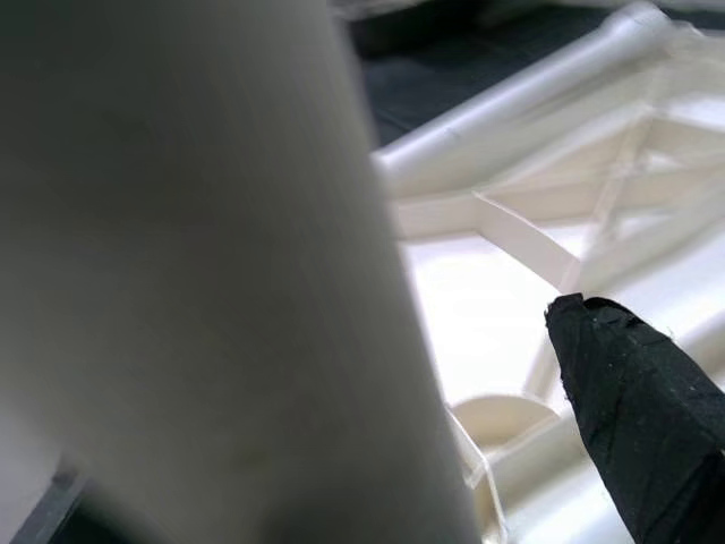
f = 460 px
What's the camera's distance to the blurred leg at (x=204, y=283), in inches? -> 2.0 inches
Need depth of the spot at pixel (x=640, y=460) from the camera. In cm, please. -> 6.9 centimeters
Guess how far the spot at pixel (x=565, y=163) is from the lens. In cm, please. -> 34.7 centimeters
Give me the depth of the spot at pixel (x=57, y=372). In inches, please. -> 2.0 inches
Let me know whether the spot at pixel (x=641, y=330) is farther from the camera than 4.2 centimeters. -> Yes
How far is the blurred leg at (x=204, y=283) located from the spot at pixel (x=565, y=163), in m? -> 0.353 meters
